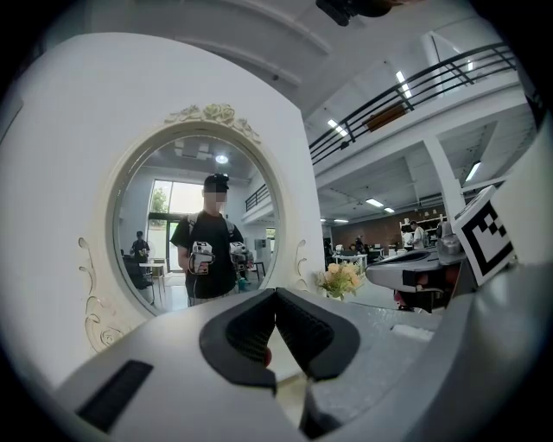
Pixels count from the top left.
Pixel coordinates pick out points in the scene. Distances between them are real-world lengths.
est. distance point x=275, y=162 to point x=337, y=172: 2.34 m.
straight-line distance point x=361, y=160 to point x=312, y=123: 3.13 m.
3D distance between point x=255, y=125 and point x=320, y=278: 0.61 m.
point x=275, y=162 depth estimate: 0.42 m.
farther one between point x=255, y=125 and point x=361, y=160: Point x=361, y=160.
